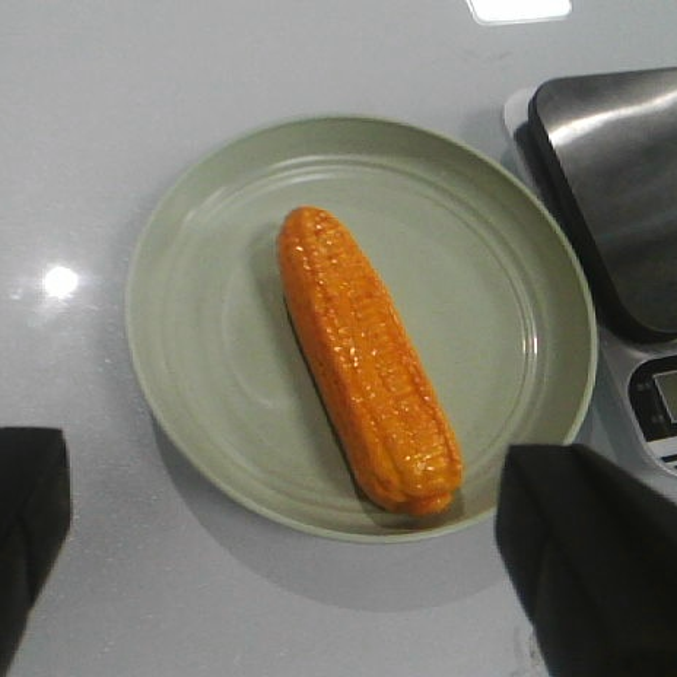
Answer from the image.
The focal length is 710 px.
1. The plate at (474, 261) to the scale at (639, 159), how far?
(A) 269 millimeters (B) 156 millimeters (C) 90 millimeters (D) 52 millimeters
C
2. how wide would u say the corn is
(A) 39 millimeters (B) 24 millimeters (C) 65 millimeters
A
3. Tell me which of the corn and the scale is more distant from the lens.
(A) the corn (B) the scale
B
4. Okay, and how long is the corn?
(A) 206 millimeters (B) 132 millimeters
B
